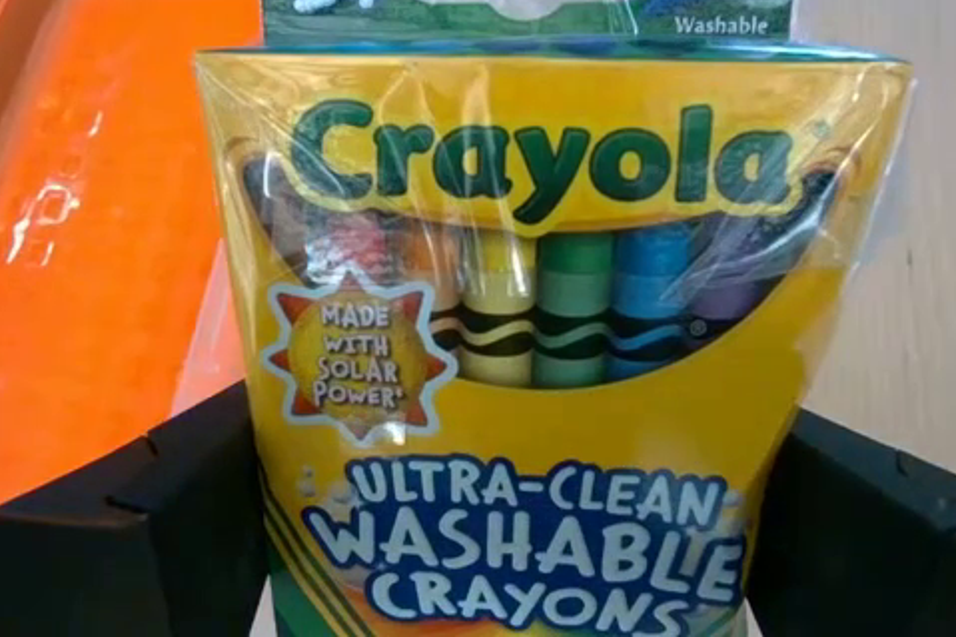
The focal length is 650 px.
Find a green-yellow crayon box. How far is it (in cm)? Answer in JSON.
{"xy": [547, 226], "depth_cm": 6.6}
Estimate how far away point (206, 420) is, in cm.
8.0
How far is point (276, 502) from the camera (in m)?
0.081
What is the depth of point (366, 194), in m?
0.066
